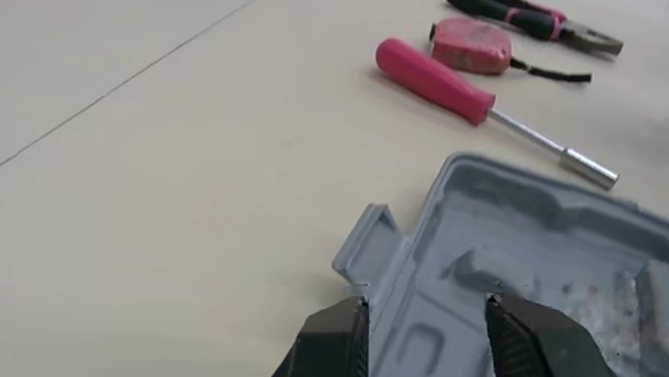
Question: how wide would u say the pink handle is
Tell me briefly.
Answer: It measures about 2.4 cm.

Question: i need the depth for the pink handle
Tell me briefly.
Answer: 36.9 cm from the camera.

